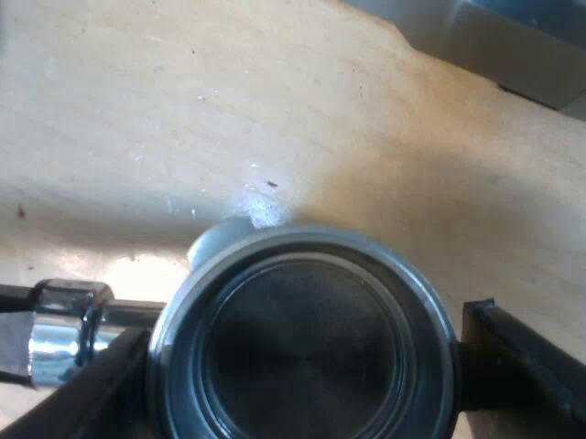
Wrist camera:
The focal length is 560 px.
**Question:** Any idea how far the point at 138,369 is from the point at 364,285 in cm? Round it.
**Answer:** approximately 5 cm

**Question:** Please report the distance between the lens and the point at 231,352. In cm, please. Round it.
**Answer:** approximately 12 cm

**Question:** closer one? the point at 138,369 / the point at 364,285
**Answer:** the point at 138,369

